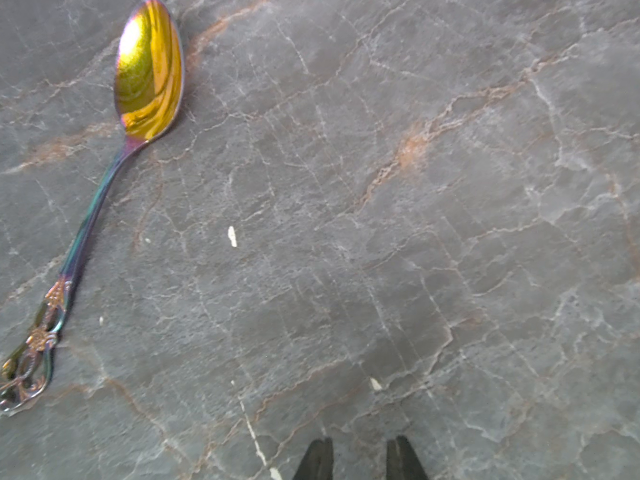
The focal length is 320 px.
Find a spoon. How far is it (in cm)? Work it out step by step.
Position in the image: (151, 60)
Edge pixels: (32, 398), (170, 16)
Size in the image = √((170 - 32)² + (398 - 16)²) = 406 px
Physical size ≈ 15.9 cm
Depth = focal length · physical size / size in the image = 320 · 15.9 / 406 = 12.5 cm
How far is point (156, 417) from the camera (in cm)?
12.6
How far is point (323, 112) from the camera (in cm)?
14.6
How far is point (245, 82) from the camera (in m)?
0.15
